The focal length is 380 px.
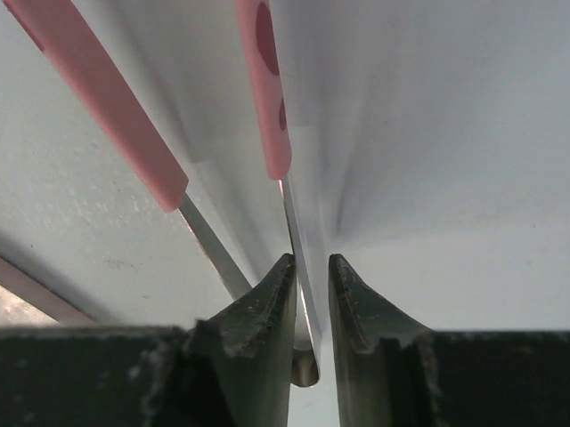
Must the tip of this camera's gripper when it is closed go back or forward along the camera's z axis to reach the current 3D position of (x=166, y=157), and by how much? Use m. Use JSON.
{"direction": "back", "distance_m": 0.028}

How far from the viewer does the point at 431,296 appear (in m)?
0.165

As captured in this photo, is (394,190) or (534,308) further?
(534,308)

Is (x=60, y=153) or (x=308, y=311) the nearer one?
(x=60, y=153)

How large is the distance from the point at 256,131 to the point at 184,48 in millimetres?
33

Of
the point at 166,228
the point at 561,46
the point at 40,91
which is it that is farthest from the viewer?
the point at 166,228

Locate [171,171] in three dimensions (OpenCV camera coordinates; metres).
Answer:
(-0.035, -0.013, 0.123)

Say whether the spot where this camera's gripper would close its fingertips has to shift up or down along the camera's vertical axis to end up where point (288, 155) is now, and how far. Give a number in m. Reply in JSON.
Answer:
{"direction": "up", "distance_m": 0.035}

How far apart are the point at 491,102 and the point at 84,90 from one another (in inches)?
4.63

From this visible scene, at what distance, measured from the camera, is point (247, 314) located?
0.088 m

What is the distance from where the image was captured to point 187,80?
0.410ft

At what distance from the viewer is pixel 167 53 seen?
12.1 cm

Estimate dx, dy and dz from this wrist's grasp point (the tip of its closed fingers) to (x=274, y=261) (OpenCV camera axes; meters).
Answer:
(-0.014, 0.002, 0.014)

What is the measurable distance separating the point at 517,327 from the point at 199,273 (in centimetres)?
14.8

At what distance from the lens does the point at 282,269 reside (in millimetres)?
122

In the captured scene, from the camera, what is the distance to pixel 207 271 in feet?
0.559

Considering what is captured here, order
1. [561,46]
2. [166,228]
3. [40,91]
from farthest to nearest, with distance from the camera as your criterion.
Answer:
[166,228] > [40,91] > [561,46]

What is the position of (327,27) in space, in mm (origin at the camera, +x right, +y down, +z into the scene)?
(13, -55, 112)

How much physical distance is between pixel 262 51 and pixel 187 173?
0.065m

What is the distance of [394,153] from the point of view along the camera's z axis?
0.428 feet

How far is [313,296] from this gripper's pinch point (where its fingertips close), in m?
0.030

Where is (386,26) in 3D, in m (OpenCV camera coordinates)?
(0.030, -0.055, 0.110)

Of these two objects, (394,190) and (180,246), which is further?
(180,246)

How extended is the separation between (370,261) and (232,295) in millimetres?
63

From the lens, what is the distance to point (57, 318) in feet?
0.612

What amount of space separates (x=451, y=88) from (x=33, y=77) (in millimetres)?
135

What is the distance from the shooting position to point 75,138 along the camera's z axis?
14.1 centimetres
